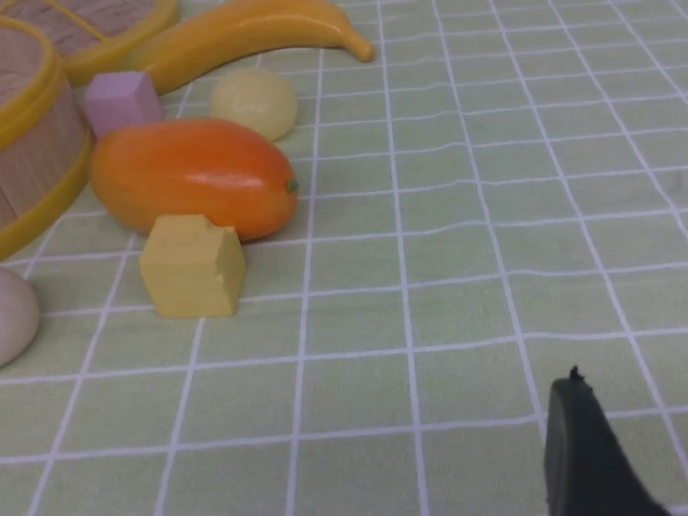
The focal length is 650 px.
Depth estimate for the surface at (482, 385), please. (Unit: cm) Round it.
27cm
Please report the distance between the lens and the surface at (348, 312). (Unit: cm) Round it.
31cm
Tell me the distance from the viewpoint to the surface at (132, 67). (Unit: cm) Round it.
50cm
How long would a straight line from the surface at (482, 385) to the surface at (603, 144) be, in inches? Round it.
8in
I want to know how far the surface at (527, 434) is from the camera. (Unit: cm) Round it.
25cm
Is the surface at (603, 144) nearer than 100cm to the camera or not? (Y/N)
Y
